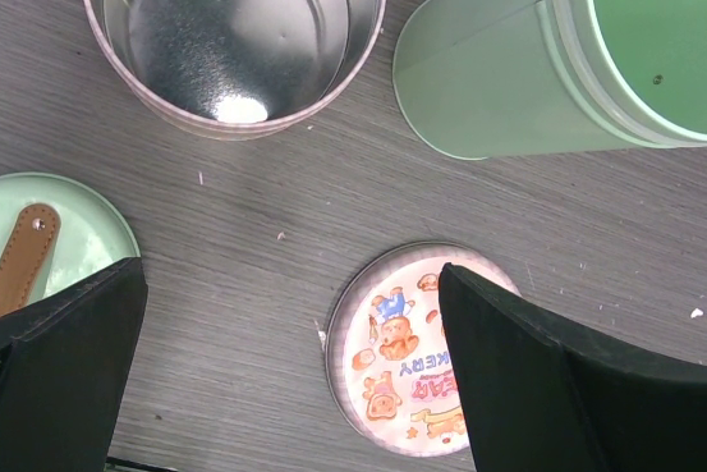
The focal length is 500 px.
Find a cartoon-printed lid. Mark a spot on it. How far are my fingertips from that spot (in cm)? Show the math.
Where the fingertips would meet: pixel (290, 272), depth ≈ 14.9 cm
Cartoon-printed lid: pixel (390, 372), depth ≈ 29.9 cm
Forward = object depth - fingertip depth = 29.9 - 14.9 = 15.0 cm
Right of the fingertips ≈ 5.7 cm
Down from the fingertips ≈ 7.7 cm
Distance = sqrt(forward^2 + right^2 + down^2) = sqrt(15.0^2 + 5.7^2 + 7.7^2) = 17.8 cm
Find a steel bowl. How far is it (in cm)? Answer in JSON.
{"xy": [237, 14], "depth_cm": 27.9}
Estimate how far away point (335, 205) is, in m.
0.299
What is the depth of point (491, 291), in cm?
11.8
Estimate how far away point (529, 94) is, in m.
0.191
